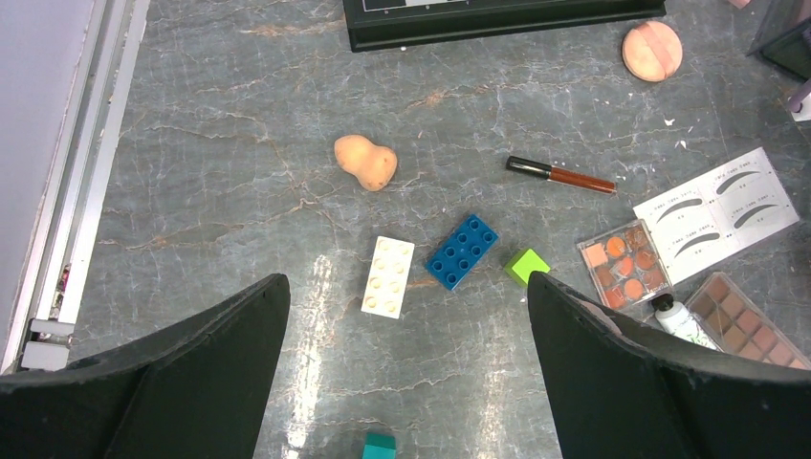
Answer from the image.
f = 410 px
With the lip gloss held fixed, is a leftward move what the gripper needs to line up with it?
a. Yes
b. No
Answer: b
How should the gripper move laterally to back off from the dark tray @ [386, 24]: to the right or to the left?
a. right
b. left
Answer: a
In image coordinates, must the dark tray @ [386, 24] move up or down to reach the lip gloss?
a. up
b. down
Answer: b
